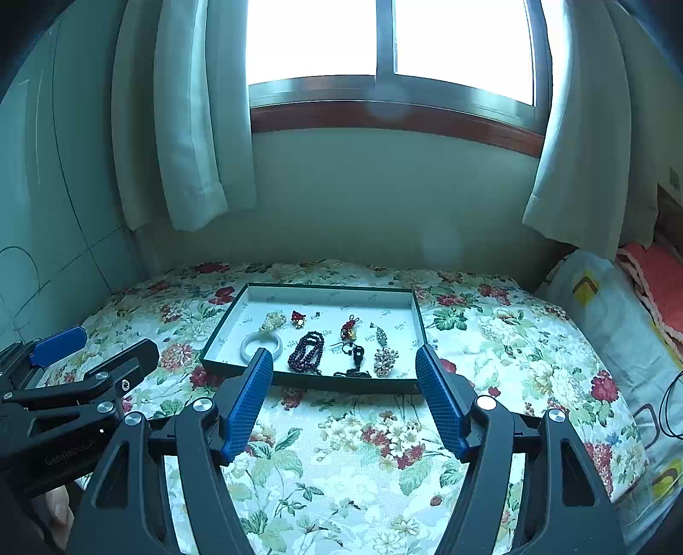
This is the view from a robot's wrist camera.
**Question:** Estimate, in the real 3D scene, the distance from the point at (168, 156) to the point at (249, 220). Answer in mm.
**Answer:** 308

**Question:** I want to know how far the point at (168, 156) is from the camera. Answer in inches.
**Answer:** 16

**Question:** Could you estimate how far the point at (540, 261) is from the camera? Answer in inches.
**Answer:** 27

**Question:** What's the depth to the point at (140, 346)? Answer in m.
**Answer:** 0.10

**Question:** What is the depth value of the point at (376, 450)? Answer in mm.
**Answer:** 264

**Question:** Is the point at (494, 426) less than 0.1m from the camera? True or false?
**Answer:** True.

